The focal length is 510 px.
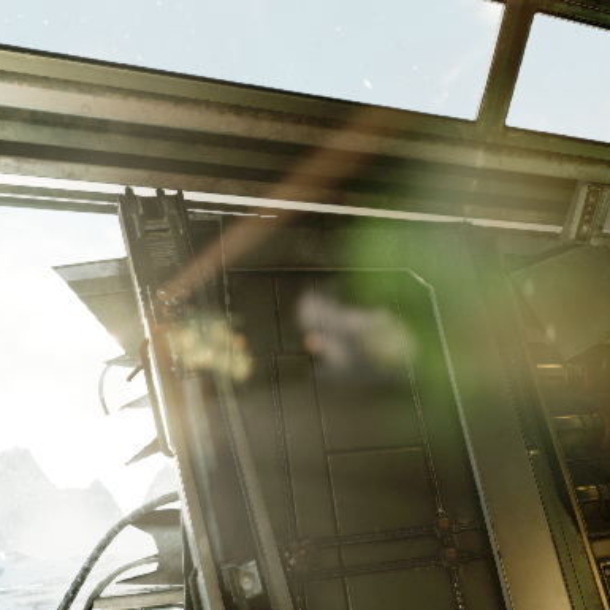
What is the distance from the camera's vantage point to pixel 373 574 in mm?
2160

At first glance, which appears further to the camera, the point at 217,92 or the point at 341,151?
the point at 341,151

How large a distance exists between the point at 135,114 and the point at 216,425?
152 centimetres

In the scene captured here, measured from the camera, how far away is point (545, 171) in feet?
11.0

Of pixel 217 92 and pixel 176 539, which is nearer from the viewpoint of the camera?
pixel 176 539

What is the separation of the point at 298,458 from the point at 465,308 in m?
1.29

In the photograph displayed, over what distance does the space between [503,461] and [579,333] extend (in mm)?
1100

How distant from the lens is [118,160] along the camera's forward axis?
2.48 metres

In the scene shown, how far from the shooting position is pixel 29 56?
87.5 inches

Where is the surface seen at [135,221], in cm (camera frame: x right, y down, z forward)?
(-80, -39, 237)

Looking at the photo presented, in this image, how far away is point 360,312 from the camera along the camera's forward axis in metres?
2.73

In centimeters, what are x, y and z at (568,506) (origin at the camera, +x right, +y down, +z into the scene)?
(135, 105, 265)

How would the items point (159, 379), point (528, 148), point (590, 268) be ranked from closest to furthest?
point (159, 379), point (528, 148), point (590, 268)

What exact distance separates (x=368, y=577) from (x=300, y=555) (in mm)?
333

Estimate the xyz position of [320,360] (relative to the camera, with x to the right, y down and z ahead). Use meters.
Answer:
(0.07, 0.29, 2.55)

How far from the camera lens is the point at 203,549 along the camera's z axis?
1.78 metres

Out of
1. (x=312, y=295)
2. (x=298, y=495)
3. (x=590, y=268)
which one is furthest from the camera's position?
(x=590, y=268)

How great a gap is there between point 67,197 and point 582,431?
9.95 ft

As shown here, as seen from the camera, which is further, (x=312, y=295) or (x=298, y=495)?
(x=312, y=295)

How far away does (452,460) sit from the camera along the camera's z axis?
8.19 feet

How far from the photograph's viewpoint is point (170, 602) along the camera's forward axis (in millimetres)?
2224

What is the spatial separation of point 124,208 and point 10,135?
0.60 m

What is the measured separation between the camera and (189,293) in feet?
7.24
